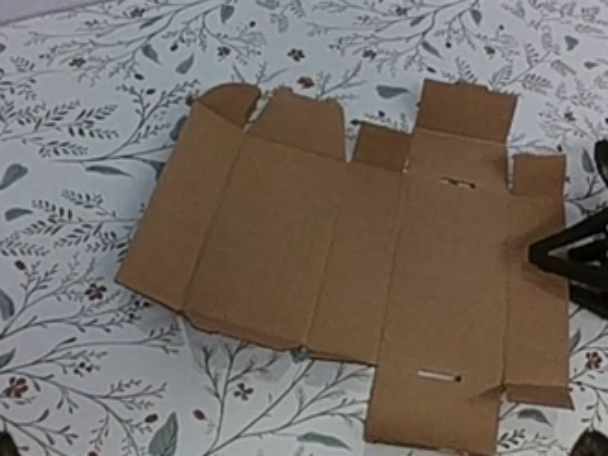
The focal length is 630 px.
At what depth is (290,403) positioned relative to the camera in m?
0.411

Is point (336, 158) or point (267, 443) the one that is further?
point (336, 158)

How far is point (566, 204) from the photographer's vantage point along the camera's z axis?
530 mm

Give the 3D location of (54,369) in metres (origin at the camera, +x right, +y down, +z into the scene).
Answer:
(-0.168, 0.099, 0.402)

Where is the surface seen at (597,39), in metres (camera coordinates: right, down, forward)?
(0.356, -0.218, 0.680)

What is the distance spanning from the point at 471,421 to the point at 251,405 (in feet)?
0.488

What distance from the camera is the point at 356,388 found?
16.58 inches

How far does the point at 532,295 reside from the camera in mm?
463

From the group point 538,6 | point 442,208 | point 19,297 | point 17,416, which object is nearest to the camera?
point 17,416

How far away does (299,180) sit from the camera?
0.509 meters

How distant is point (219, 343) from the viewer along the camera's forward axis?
42.8cm

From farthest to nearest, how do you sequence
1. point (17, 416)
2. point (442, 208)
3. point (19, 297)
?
point (442, 208), point (19, 297), point (17, 416)

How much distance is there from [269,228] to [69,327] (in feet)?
0.543

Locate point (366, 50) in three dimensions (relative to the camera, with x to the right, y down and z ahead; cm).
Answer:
(6.3, -17.7, 61.4)

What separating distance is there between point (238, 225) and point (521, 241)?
0.227 metres

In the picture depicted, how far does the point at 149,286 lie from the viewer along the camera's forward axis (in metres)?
0.422

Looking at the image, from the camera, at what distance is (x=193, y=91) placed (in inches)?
21.96

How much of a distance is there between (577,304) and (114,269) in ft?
1.173

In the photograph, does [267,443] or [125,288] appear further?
[125,288]

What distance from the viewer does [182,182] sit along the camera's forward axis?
1.532 ft

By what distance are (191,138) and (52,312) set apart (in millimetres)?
172

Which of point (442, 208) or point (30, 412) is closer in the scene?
point (30, 412)

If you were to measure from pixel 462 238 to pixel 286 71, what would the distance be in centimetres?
23.1
